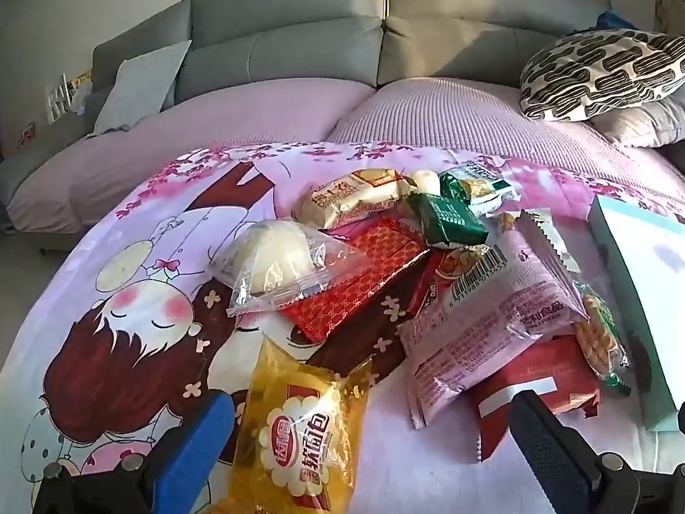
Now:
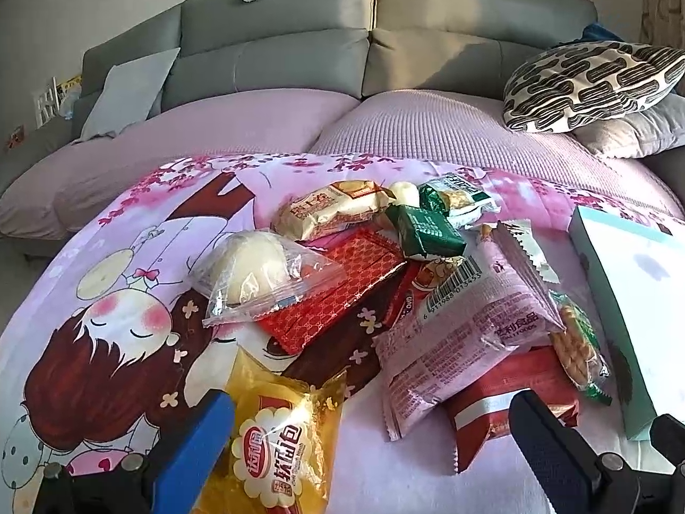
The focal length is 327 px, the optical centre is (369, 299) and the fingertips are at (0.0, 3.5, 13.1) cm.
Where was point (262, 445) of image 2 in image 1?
[290, 434]
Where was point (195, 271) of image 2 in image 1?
[216, 261]
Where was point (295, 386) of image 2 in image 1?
[321, 374]
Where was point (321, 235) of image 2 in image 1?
[343, 223]
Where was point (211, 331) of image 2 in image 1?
[234, 321]
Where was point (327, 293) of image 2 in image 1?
[351, 281]
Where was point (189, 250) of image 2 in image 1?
[210, 240]
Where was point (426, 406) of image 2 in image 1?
[451, 394]
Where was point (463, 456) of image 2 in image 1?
[487, 444]
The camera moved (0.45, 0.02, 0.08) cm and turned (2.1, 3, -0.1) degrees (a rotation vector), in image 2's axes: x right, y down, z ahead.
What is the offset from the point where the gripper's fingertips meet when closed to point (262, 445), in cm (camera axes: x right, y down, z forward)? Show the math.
Same point in image 1: (290, 434)
Lens distortion: too large to triangulate
Estimated depth ≈ 11.2 cm
Right of the camera ≈ -4.1 cm
Down from the camera ≈ 5.6 cm
Offset = (right, down, depth) - fingertips = (-4.1, 5.6, 11.2) - (0.0, 3.5, 13.1) = (-4.1, 2.1, -1.9) cm
Between the fingers? maybe
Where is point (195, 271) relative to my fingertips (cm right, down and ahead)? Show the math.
Same point in image 1: (216, 261)
Lens distortion: too large to triangulate
Estimated depth ≈ 23.1 cm
Right of the camera ≈ -13.7 cm
Down from the camera ≈ -2.2 cm
Offset = (right, down, depth) - fingertips = (-13.7, -2.2, 23.1) - (0.0, 3.5, 13.1) = (-13.7, -5.7, 10.0) cm
Between the fingers? no
